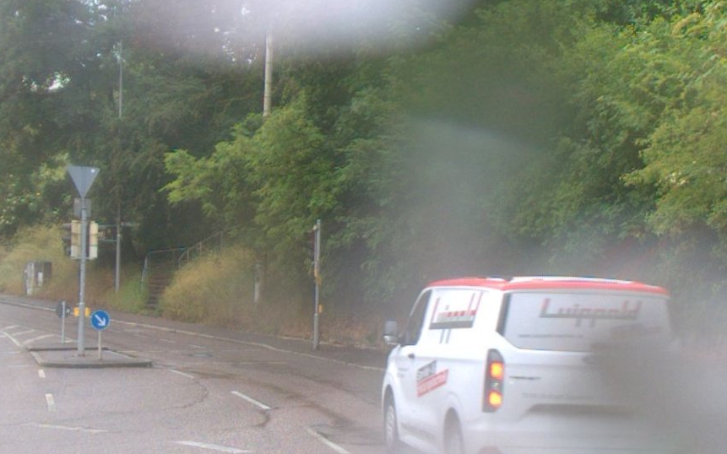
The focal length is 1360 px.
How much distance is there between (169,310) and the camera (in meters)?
48.7

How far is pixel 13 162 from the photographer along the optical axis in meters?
57.2

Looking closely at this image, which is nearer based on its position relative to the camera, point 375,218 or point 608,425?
point 608,425

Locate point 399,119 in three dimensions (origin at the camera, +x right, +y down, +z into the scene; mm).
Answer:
(792, -2225, 29946)

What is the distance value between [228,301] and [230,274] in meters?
1.59

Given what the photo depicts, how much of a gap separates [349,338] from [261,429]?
2041 centimetres

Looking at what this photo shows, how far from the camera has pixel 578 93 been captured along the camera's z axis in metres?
22.4

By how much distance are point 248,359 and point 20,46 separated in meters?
26.8

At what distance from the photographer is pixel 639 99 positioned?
21.9 meters

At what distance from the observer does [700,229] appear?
801 inches

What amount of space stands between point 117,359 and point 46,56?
27.0 metres

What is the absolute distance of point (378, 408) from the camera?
838 inches

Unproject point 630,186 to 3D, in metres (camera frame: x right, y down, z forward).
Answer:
(3.78, -0.55, 19.42)

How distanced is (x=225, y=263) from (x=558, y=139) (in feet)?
86.8

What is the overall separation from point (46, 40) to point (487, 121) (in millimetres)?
36491

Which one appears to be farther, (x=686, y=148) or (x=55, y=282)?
(x=55, y=282)

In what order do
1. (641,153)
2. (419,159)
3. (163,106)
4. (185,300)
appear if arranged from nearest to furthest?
(641,153) → (419,159) → (185,300) → (163,106)

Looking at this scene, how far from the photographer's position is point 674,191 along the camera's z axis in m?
20.0

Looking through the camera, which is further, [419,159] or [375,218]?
[375,218]

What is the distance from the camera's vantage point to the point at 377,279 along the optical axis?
3642 cm

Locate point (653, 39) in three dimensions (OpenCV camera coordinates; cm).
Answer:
(442, -271, 2101)

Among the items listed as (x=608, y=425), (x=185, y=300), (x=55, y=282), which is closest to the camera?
(x=608, y=425)

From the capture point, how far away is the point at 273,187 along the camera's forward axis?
1533 inches
